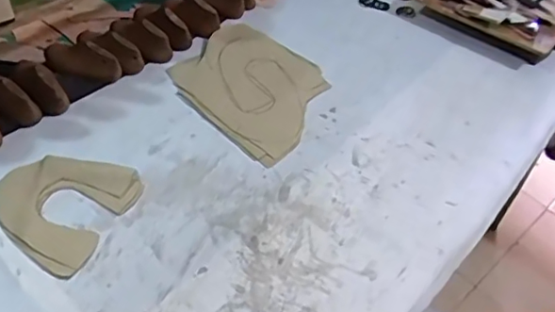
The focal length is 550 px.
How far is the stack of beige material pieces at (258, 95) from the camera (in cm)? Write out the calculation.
Endpoints: (176, 62), (286, 155)
Actual span ≈ 23.6 cm
Apparent span = √((286 - 176)² + (155 - 62)²) = 144 px
Depth = focal length · actual span / apparent span = 550 · 23.6 / 144 = 90.1 cm
